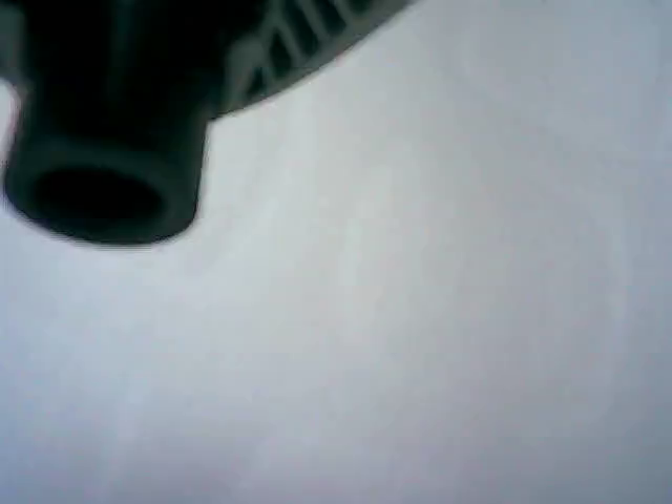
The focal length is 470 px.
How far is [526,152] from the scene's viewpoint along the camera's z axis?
0.181 meters

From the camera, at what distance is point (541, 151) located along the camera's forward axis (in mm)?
180

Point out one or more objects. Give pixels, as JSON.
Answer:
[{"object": "black sleeve", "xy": [105, 169]}]
